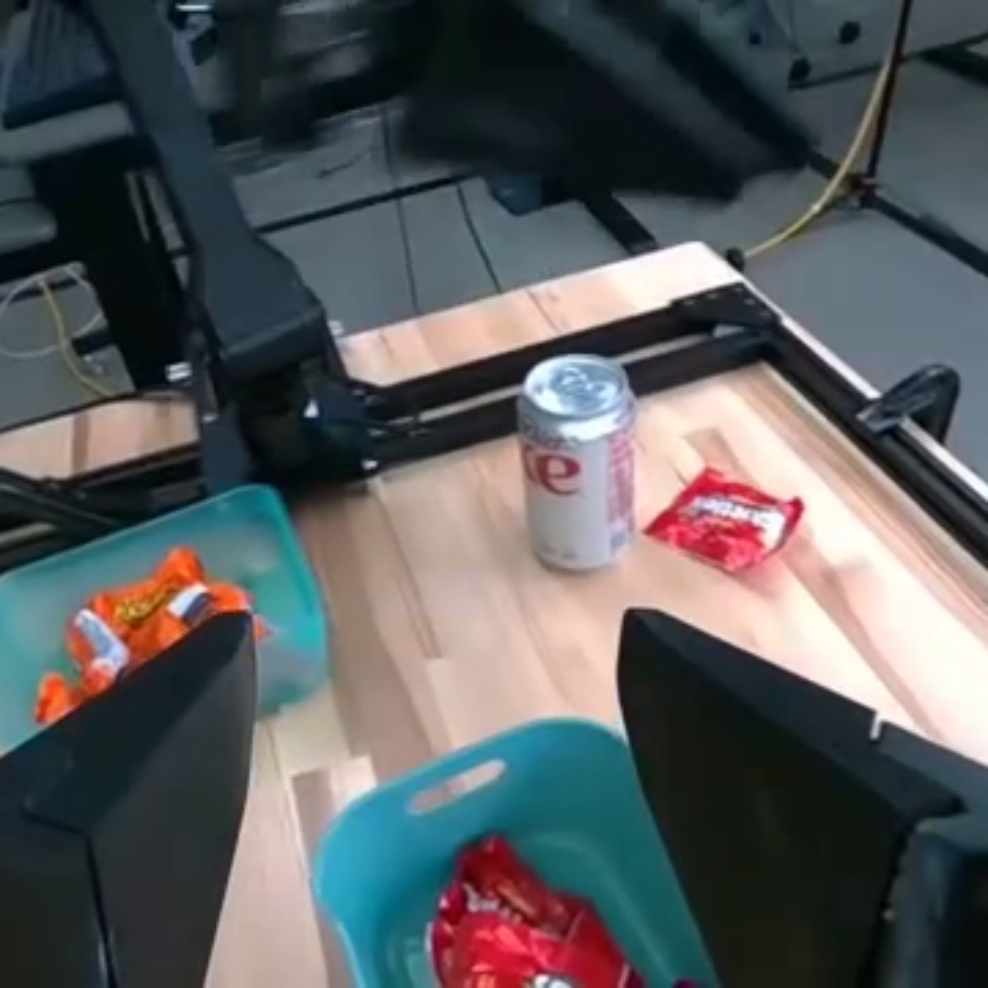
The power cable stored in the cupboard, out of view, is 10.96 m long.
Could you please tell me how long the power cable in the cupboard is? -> The power cable in the cupboard is 10.96 m long.
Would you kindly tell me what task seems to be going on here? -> Sorting wrapped candy into containers
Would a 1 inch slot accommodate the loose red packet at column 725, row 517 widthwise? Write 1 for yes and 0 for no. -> 0
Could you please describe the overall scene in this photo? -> A gripper with two dark fingers is held over a wooden tabletop that has a silver and white drink can, a red candy packet and two teal containers on it. One container holds orange wrapped candy and the other holds red packets. Black metal bars and a dark arm are mounted on the table, with a grey floor and other equipment behind.
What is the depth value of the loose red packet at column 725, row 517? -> 21.8 inches.
